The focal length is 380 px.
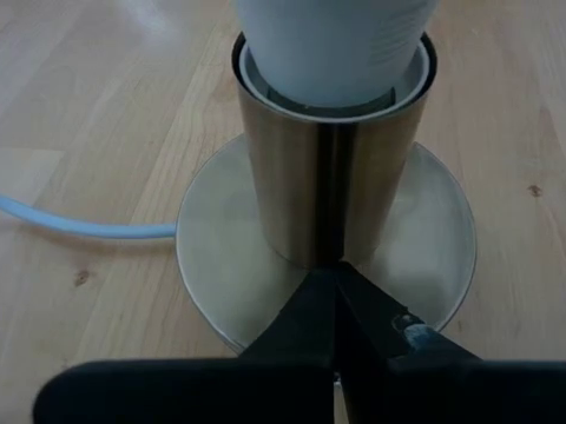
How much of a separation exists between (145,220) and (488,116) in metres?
0.157

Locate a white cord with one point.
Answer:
[35,218]

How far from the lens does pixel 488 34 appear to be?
206 mm

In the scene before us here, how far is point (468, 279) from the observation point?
126mm

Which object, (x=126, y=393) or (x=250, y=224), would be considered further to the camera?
(x=250, y=224)

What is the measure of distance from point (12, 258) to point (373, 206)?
132 mm

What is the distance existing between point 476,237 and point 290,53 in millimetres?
106

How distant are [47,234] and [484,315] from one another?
0.523 ft

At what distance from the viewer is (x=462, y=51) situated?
0.199 metres

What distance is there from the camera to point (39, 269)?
0.458ft

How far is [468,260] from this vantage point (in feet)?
0.424

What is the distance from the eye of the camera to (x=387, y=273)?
0.123 m

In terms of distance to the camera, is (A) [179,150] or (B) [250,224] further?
(A) [179,150]

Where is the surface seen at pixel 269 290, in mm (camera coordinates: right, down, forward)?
(-4, 24, 119)

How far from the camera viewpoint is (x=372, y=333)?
0.220 ft

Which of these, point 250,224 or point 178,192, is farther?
point 178,192

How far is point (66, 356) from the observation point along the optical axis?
0.122 m

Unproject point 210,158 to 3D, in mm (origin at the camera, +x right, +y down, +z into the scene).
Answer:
(-28, -21, 152)
